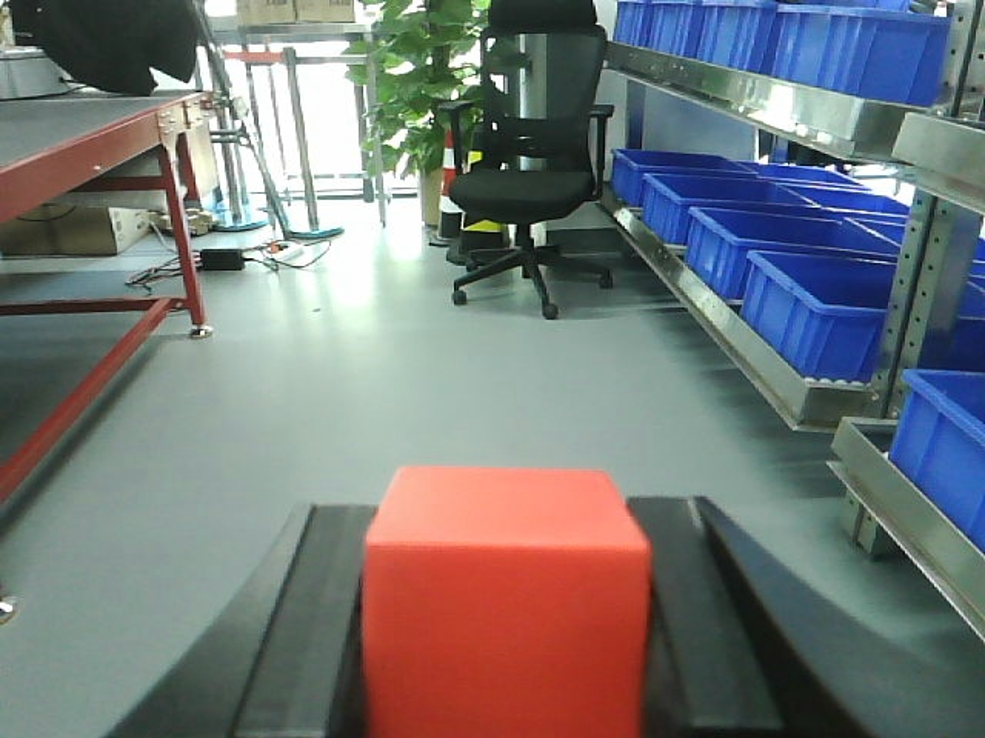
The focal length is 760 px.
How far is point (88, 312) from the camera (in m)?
2.547
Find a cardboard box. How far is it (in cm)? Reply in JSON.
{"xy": [63, 234], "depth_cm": 340.1}
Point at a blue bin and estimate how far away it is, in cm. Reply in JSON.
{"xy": [724, 237], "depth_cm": 189.7}
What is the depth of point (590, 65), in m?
2.773
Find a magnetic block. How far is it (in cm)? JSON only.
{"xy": [508, 575], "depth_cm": 8.4}
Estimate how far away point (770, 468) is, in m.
1.840
